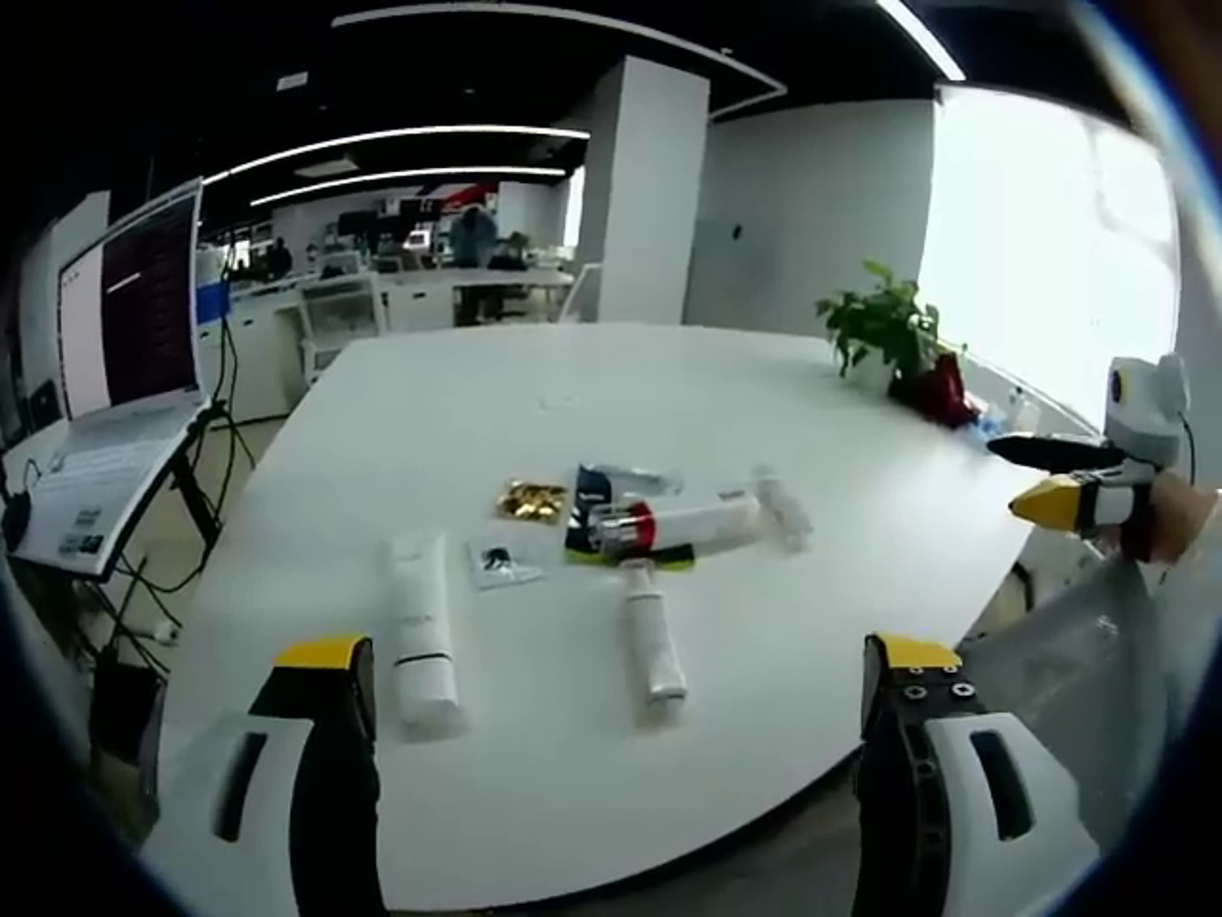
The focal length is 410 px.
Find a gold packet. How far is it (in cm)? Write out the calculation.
Location: (527, 501)
Opposite edges: (499, 497), (562, 505)
Apparent size = √((562 − 499)² + (505 − 497)²) = 64 px
Real size ≈ 6.7 cm
Depth = focal length × real size ÷ apparent size = 410 × 6.7 ÷ 64 = 42.9 cm
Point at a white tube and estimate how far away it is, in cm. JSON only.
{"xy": [426, 686], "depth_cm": 19.4}
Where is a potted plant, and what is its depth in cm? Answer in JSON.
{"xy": [884, 335], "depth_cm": 81.5}
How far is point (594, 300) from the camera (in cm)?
283.3
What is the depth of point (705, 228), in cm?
336.8
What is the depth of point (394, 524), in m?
0.350
